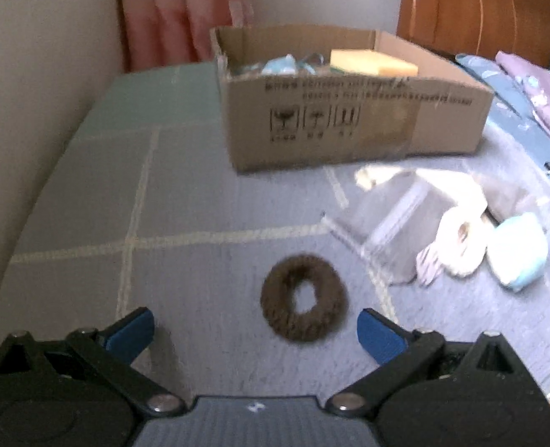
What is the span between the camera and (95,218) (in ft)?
0.66

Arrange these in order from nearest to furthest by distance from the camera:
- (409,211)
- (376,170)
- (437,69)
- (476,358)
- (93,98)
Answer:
1. (476,358)
2. (409,211)
3. (376,170)
4. (437,69)
5. (93,98)

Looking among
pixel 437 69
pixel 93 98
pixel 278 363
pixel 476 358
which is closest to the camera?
pixel 476 358

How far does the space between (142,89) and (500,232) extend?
0.43 meters

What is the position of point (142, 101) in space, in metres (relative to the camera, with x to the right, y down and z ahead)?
(-0.161, -0.153, 0.340)

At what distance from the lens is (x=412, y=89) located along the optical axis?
0.21 m

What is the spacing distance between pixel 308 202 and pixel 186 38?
0.61 m

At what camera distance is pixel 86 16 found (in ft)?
1.14

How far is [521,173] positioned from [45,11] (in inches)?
22.75

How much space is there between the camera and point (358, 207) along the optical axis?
0.19 meters

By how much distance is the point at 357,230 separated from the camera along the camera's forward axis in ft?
0.62

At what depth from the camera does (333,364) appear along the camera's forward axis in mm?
138

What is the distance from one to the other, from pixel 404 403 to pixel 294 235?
0.15m

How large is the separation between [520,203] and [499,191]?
0.02 m

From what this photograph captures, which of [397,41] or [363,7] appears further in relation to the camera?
[363,7]

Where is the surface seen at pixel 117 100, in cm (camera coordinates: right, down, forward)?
(-20.3, -16.4, 34.8)

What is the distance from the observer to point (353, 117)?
8.74 inches

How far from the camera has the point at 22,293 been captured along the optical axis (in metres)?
0.15

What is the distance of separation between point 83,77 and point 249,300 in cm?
42.1

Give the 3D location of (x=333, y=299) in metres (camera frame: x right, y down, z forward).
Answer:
(0.030, 0.038, 0.152)

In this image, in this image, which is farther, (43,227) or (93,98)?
(93,98)

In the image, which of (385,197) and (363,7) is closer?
(385,197)

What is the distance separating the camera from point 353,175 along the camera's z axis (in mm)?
244
